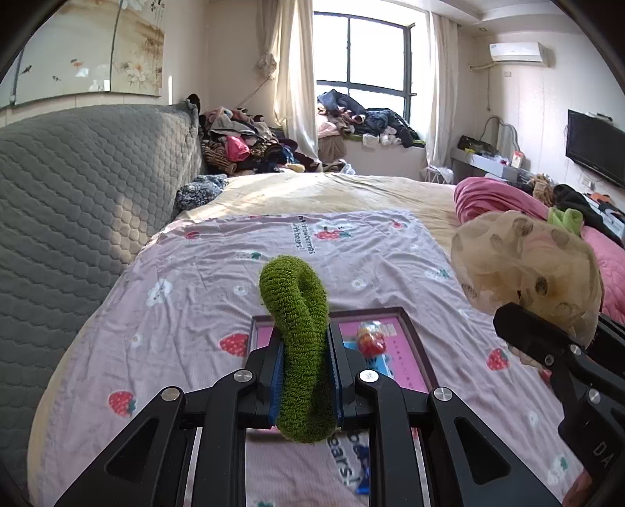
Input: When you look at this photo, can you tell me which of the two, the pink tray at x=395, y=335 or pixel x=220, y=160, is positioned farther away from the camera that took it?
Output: Probably pixel x=220, y=160.
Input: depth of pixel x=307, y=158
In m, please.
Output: About 2.043 metres from the camera.
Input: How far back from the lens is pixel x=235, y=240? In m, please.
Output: Somewhere near 0.724 metres.
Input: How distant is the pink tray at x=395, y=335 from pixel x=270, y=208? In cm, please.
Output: Roughly 75.0 centimetres.
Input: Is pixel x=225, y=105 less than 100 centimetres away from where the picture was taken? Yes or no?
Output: No.
